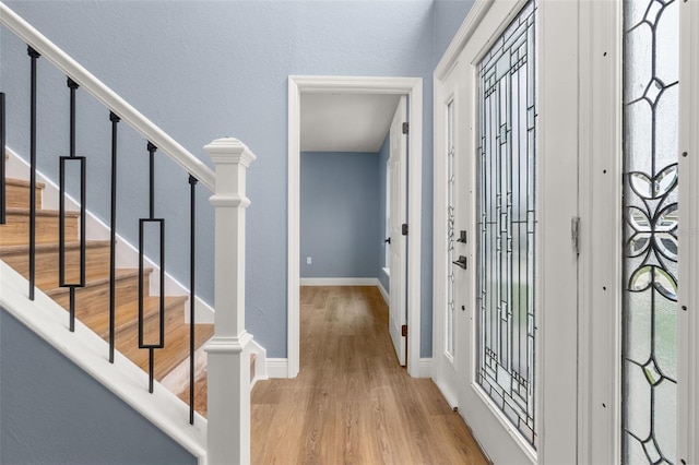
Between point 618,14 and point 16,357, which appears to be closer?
point 618,14

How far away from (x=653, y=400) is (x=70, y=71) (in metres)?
1.94

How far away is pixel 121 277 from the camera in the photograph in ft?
6.64

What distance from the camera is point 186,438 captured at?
1248mm

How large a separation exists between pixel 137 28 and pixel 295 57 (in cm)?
105

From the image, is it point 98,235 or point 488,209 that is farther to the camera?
point 98,235

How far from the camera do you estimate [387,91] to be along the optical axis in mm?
2555

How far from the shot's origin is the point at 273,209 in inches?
97.3

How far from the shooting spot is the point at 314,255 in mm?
6684

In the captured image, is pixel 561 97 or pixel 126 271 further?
pixel 126 271

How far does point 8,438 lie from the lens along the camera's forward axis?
1.24 m

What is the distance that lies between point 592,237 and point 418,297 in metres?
1.64

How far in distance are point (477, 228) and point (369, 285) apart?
485 centimetres

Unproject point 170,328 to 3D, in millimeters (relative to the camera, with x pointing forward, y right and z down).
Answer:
(2166, -1039, 556)

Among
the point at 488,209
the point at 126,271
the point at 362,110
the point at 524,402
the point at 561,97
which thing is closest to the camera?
the point at 561,97

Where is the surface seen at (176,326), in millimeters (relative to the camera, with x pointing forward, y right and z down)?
(2240, -1042, 569)

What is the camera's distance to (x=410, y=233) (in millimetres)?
2578

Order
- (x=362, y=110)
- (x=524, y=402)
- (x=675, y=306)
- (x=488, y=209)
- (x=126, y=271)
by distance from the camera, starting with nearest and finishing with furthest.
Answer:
(x=675, y=306) < (x=524, y=402) < (x=488, y=209) < (x=126, y=271) < (x=362, y=110)

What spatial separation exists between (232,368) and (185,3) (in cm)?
239

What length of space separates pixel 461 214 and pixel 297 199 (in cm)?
108

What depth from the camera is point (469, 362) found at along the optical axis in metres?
1.84

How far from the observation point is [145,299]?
2.24 m

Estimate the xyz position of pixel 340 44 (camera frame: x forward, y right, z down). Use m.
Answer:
(2.48, -0.06, -1.26)
